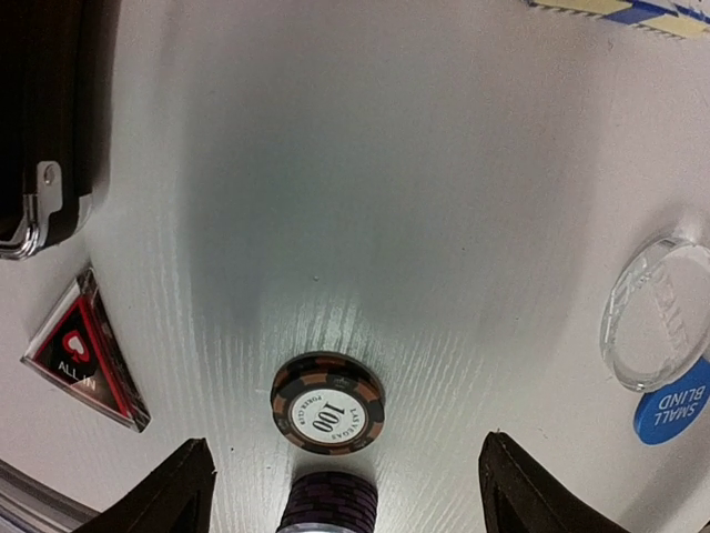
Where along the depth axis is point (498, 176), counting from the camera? Approximately 103 mm
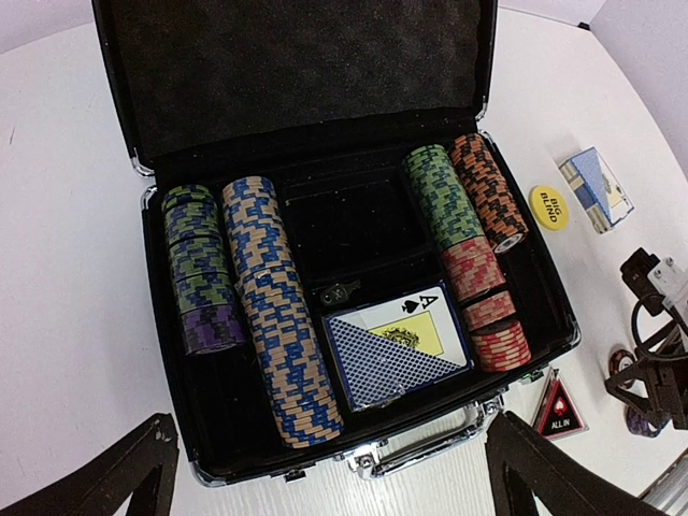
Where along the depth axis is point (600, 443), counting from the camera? Approximately 249 mm
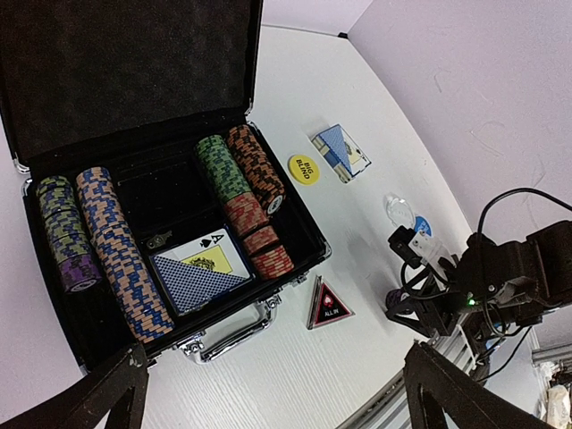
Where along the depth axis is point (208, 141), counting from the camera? Approximately 341 mm
